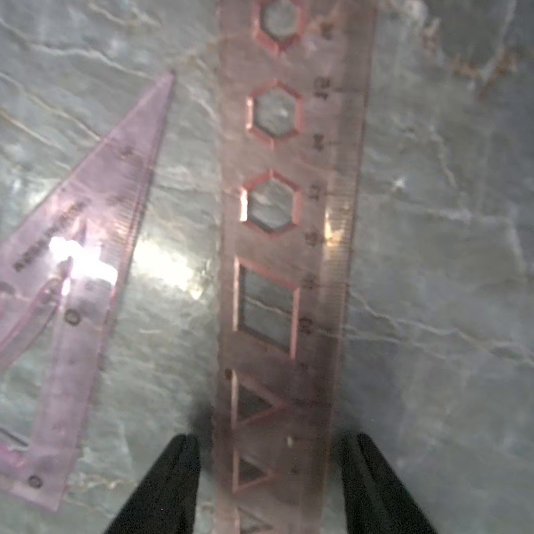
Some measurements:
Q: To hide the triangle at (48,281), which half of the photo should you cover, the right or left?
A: Left
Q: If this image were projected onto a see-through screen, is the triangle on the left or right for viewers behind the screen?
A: Right
